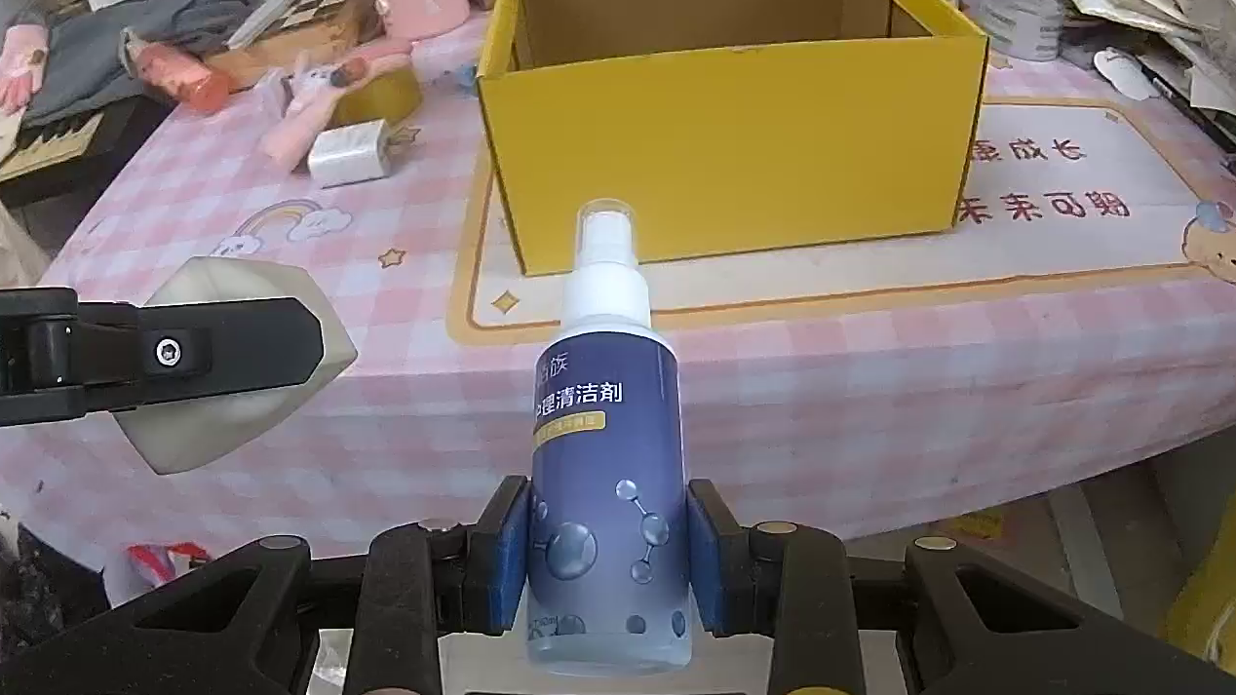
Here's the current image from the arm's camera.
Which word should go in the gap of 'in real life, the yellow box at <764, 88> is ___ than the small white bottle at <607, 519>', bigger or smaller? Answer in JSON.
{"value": "bigger"}
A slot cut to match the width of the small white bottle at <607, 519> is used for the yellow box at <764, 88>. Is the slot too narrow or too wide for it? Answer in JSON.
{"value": "too narrow"}
